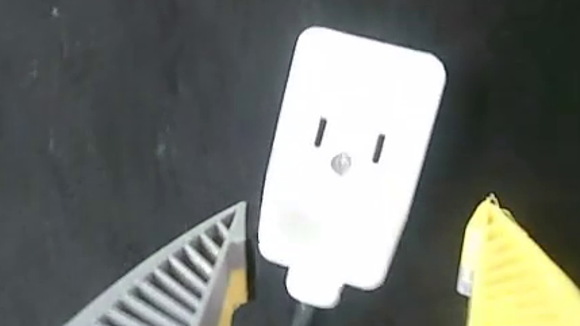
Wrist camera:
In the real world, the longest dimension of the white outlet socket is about 2 in.
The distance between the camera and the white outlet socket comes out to 5 in.
